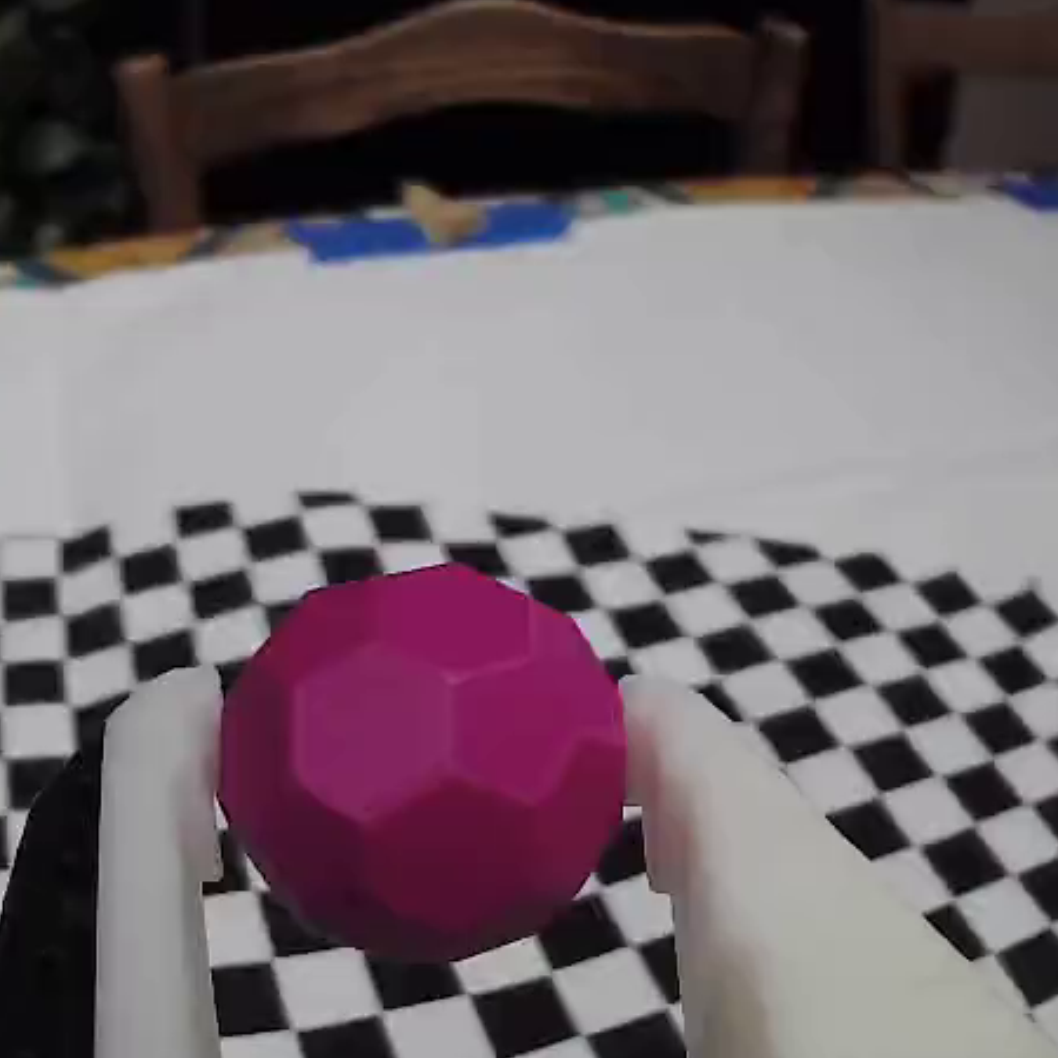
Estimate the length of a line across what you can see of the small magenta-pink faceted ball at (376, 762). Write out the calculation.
Actual size ~ 3.7 cm
Endpoints: (222, 762), (624, 762)
Apparent size = 624 - 222 = 402 px
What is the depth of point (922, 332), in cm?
54.5
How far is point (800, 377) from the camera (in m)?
0.506
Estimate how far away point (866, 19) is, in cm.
84.2
